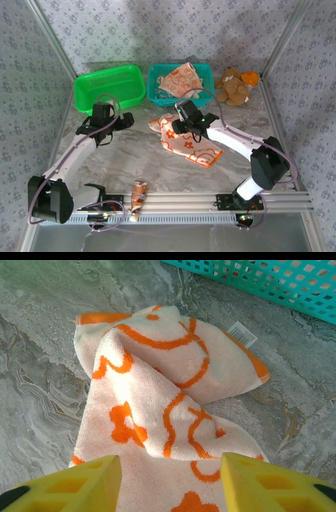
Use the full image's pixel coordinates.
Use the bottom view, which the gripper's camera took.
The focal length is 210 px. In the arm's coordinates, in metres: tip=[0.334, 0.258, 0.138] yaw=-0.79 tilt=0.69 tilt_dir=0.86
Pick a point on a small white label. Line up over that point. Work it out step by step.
Small white label: at (241, 333)
Spot straight below the gripper: (177, 451)
Error right in the image ≈ 0.076 m
Error up in the image ≈ 0.122 m
Image right, in the arm's axes = (cos(yaw), sin(yaw)) = (cos(-0.79), sin(-0.79)) = (0.704, -0.710)
Image up, in the arm's axes = (-sin(yaw), cos(yaw)) = (0.710, 0.704)
Move = error right × image right + error up × image up = 0.076 × (0.704, -0.710) + 0.122 × (0.710, 0.704) = (0.140, 0.032) m
Target = tip + move = (0.334, 0.258) + (0.140, 0.032) = (0.474, 0.290) m
Distance to move = √(0.140² + 0.032²) = 0.144 m
Lined up already (within 0.02 m)? 0.144 ≥ 0.02, so no
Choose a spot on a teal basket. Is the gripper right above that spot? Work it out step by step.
Teal basket: at (273, 281)
Spot straight below the gripper: (177, 451)
Error right in the image ≈ 0.096 m
Error up in the image ≈ 0.151 m
Image right, in the arm's axes = (cos(yaw), sin(yaw)) = (cos(-0.79), sin(-0.79)) = (0.704, -0.710)
Image up, in the arm's axes = (-sin(yaw), cos(yaw)) = (0.710, 0.704)
Move = error right × image right + error up × image up = 0.096 × (0.704, -0.710) + 0.151 × (0.710, 0.704) = (0.175, 0.038) m
Target = tip + move = (0.334, 0.258) + (0.175, 0.038) = (0.509, 0.296) m
Distance to move = √(0.175² + 0.038²) = 0.179 m
Lined up (within 0.02 m)? 0.179 ≥ 0.02, so no
